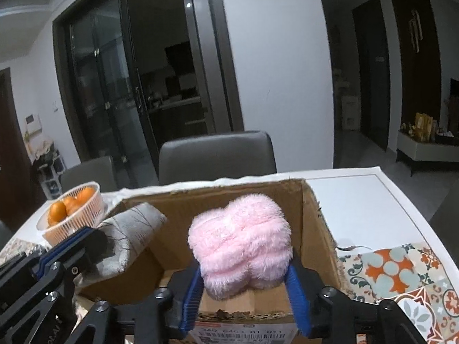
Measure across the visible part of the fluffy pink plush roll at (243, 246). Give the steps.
True size ~ 4.7 cm
Opposite edges: (199, 263), (290, 228)
Size in pixels = sqrt((290 - 199)**2 + (263 - 228)**2) = 97 px
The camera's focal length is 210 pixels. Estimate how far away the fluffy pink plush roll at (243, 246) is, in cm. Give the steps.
Depth = focal length * true size / size in pixels = 210 * 4.7 / 97 = 10.2 cm
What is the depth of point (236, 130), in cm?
131.9
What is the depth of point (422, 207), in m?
1.282
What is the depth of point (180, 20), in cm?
233.6
